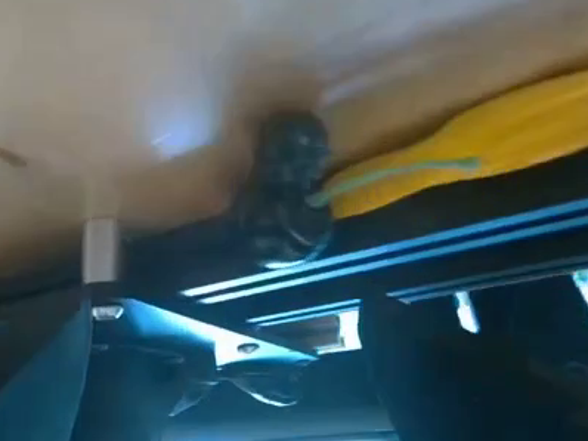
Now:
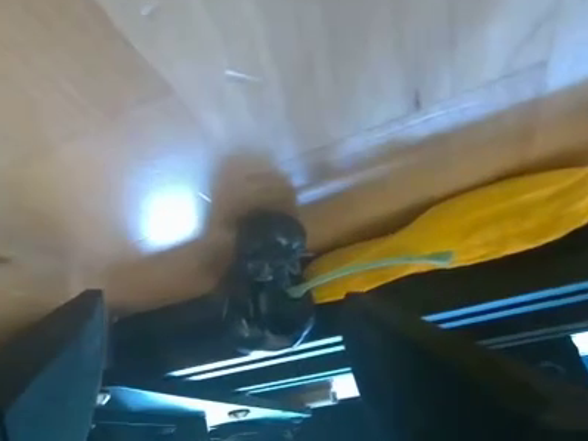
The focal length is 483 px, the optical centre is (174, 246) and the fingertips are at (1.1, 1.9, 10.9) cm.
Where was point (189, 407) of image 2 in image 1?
[200, 336]
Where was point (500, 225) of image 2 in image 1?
[536, 129]
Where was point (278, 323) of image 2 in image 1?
[296, 233]
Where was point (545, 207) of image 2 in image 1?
[586, 109]
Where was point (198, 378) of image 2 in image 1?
[211, 300]
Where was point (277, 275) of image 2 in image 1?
[296, 178]
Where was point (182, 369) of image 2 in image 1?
[196, 287]
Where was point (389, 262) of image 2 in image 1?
[415, 171]
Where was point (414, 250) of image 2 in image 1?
[442, 158]
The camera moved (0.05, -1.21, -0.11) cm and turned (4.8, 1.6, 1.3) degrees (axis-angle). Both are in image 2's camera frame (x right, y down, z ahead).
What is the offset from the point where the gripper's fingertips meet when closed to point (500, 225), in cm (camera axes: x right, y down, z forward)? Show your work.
In image 1: (536, 129)
Lens distortion: small
Corrected for the turn = (536, 129) rotated by (-4.8, -1.6, -1.3) degrees = (507, 165)
Disparity in y = 165 − 225 = -60 px
Pixels from centre = 165 − 246 = -81 px
Depth = (focal length × move down − pixels from centre × move ahead) ÷ disparity = (483 × (-1.21) − (-81) × (-0.11)) ÷ (-60) = (-584.43 − 8.91) ÷ (-60) = -593.34 ÷ (-60) = 9.9 cm
Right of the camera = (x − centre x) × depth ÷ focal length = (500 − 174) × 9.9 ÷ 483 = 6.7 cm
Down from the camera = (y − centre y) × depth ÷ focal length = (225 − 246) × 9.9 ÷ 483 = -0.4 cm
Offset = (right, down, depth) − fingertips = (6.7, -0.4, 9.9) − (1.1, 1.9, 10.9) = (5.6, -2.3, -1.0) cm
Between the fingers? no
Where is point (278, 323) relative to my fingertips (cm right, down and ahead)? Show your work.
In image 1: (296, 233)
Lens distortion: small
Corrected for the turn = (296, 233) rotated by (-4.8, -1.6, -1.3) degrees = (282, 271)
Disparity in y = 271 − 323 = -52 px
Pixels from centre = 271 − 246 = 25 px
Depth = (focal length × move down − pixels from centre × move ahead) ÷ disparity = (483 × (-1.21) − 25 × (-0.11)) ÷ (-52) = (-584.43 − (-2.75)) ÷ (-52) = -581.68 ÷ (-52) = 11.2 cm
Right of the camera = (x − centre x) × depth ÷ focal length = (278 − 174) × 11.2 ÷ 483 = 2.4 cm
Down from the camera = (y − centre y) × depth ÷ focal length = (323 − 246) × 11.2 ÷ 483 = 1.8 cm
Offset = (right, down, depth) − fingertips = (2.4, 1.8, 11.2) − (1.1, 1.9, 10.9) = (1.3, -0.1, 0.3) cm
Between the fingers? yes
